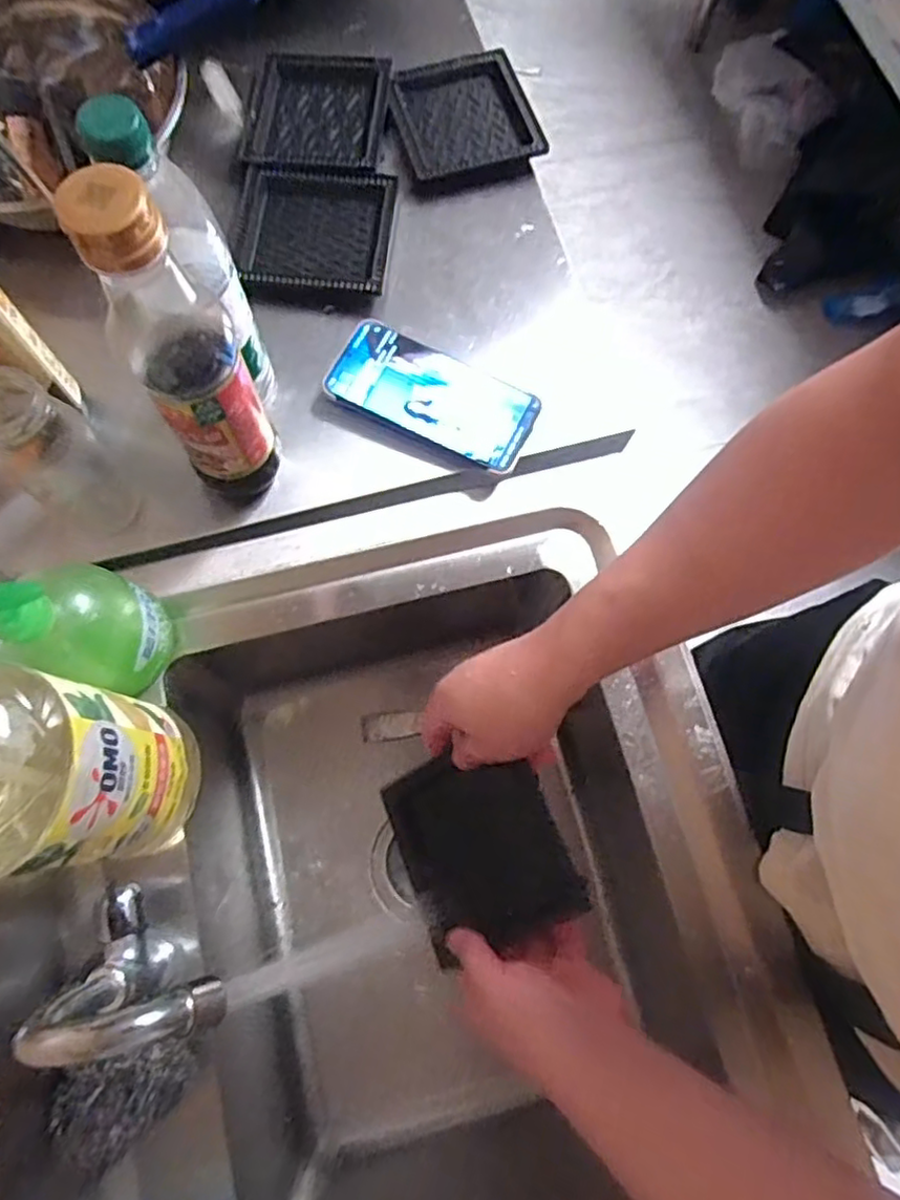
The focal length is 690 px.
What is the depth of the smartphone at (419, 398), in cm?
54.3
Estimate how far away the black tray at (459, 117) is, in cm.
64.0
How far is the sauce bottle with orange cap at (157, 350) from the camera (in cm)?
41.0
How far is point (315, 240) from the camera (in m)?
0.58
